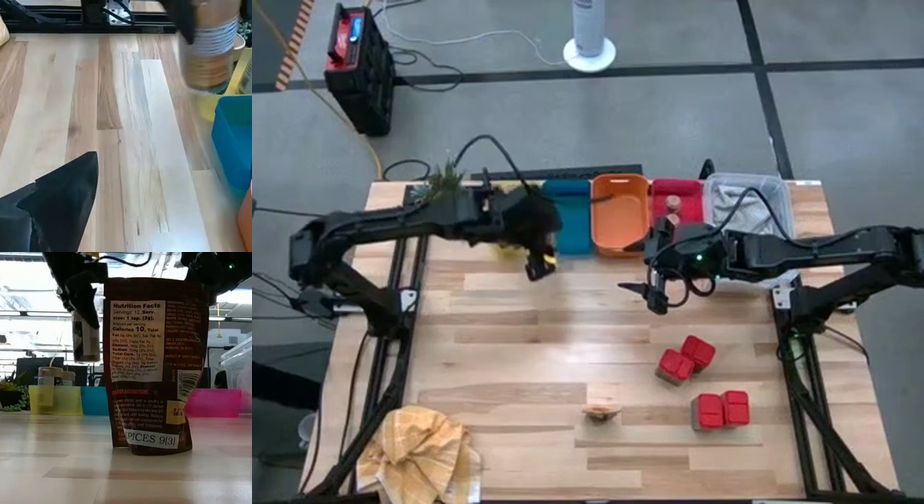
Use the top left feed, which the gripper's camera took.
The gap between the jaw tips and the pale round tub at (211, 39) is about 5.8 inches.
